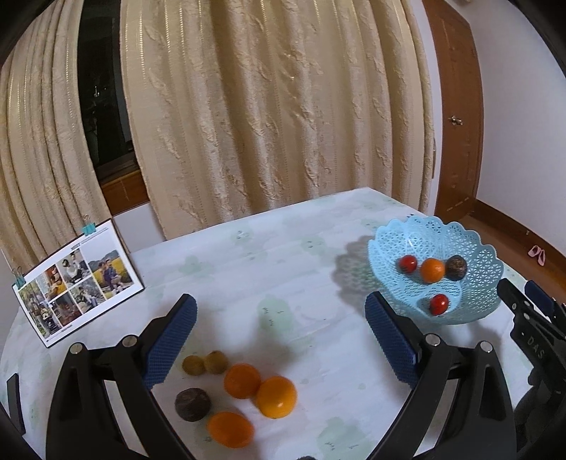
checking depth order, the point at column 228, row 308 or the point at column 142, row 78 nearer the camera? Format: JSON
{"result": "point at column 228, row 308"}

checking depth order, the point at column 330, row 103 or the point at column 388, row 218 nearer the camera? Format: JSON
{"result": "point at column 388, row 218"}

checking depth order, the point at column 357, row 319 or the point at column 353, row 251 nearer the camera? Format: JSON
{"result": "point at column 357, row 319"}

